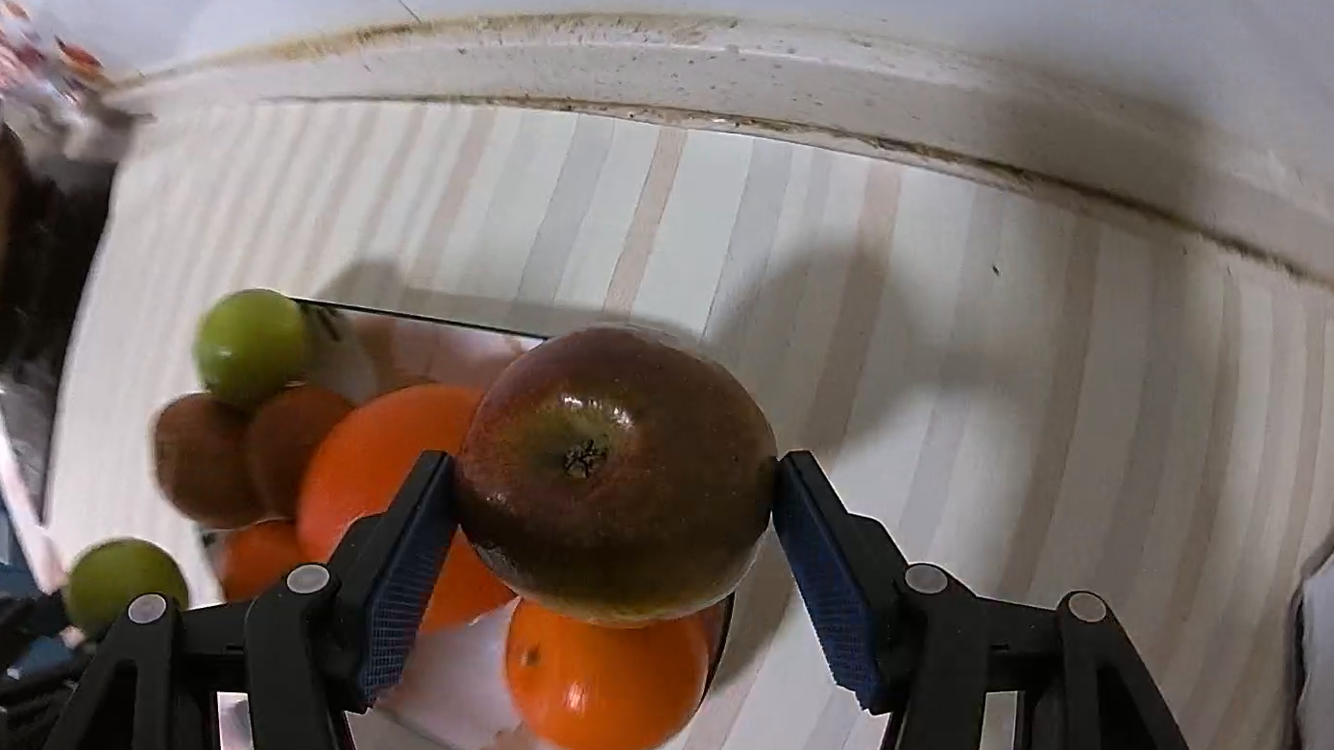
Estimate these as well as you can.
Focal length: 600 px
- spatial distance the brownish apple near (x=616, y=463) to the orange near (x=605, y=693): 0.081 metres
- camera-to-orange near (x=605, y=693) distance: 0.129 metres
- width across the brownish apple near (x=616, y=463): 0.056 metres
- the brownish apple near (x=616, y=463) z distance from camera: 0.095 metres
